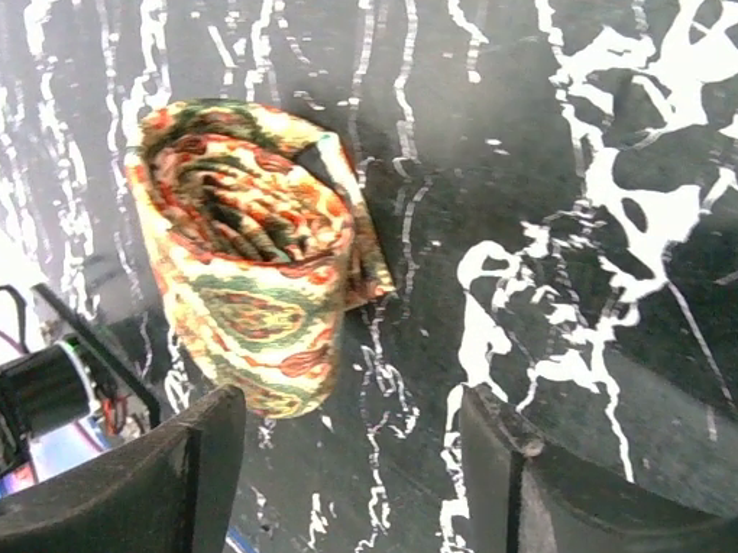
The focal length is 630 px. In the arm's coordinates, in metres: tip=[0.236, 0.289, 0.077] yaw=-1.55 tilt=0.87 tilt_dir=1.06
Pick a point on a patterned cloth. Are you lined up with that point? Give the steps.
Patterned cloth: pixel (264, 301)
Where the gripper would land if lowered vertically: (503, 314)
Offset right in the picture: about -0.050 m
Offset up in the picture: about 0.005 m
Picture right, in the arm's axes = (cos(yaw), sin(yaw)) = (cos(-1.55), sin(-1.55)) = (0.021, -1.000)
Picture up, in the arm's axes = (-sin(yaw), cos(yaw)) = (1.000, 0.021)
Move = offset right * picture right + offset up * picture up = -0.050 * (0.021, -1.000) + 0.005 * (1.000, 0.021) = (0.004, 0.050) m
Target = tip + move = (0.236, 0.289) + (0.004, 0.050) = (0.240, 0.339) m
Length of the move = sqrt(0.004^2 + 0.050^2) = 0.050 m
Lined up (within 0.02 m)? 0.050 >= 0.02, so no
